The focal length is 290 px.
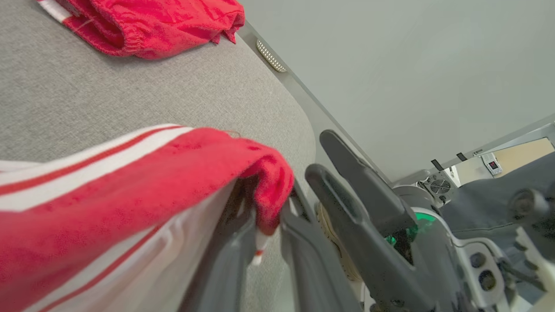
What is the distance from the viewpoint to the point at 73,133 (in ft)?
0.666

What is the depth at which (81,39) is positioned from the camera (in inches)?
9.85

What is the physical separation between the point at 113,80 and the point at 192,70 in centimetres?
12.0

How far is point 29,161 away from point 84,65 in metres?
0.106

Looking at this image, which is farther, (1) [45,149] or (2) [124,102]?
(2) [124,102]

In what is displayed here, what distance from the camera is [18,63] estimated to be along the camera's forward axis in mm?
195

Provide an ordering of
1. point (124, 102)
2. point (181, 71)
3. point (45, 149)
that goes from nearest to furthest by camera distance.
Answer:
point (45, 149)
point (124, 102)
point (181, 71)

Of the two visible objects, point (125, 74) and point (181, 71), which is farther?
point (181, 71)

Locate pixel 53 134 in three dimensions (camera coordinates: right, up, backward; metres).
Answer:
(-0.156, 0.015, -0.192)

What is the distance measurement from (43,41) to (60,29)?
2.5 cm

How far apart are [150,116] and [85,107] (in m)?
0.058

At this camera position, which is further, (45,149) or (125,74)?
(125,74)

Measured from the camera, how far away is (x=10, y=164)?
164 millimetres

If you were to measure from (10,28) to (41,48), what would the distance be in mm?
23

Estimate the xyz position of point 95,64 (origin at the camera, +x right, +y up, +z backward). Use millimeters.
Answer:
(-162, 81, -248)

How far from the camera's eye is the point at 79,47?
0.804ft

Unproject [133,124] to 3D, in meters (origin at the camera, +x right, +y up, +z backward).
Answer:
(-0.128, 0.028, -0.251)

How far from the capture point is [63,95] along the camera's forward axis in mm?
211

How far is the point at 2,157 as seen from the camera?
162 millimetres

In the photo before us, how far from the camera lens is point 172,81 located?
12.69 inches

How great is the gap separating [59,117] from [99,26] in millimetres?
101

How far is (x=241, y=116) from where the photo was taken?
392 mm

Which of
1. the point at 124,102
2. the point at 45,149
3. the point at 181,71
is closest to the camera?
the point at 45,149
